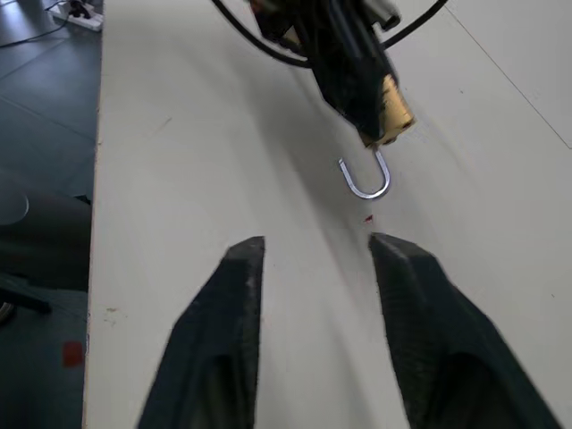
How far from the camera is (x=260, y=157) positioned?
0.240m

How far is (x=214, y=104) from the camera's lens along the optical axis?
0.849 ft

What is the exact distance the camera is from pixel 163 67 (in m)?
0.269

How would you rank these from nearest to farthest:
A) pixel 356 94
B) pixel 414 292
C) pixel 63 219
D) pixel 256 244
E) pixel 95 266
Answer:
pixel 414 292 → pixel 256 244 → pixel 356 94 → pixel 95 266 → pixel 63 219

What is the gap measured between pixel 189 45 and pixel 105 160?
13.0 centimetres

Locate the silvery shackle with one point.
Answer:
(369, 196)

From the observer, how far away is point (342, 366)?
17.5 centimetres

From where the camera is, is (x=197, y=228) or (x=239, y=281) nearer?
(x=239, y=281)

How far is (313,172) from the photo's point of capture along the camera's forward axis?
241 mm

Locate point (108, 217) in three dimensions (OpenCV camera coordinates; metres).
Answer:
(-0.097, 0.002, 0.198)

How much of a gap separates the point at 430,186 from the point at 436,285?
20.1cm

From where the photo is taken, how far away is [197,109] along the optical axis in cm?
25.3

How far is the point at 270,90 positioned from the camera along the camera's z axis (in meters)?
0.275

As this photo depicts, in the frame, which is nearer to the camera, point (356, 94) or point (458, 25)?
point (356, 94)

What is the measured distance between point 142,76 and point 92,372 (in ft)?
0.667

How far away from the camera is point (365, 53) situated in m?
0.141

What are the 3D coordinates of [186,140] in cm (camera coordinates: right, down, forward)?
(-6.4, -4.9, 23.7)

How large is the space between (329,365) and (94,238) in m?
0.140
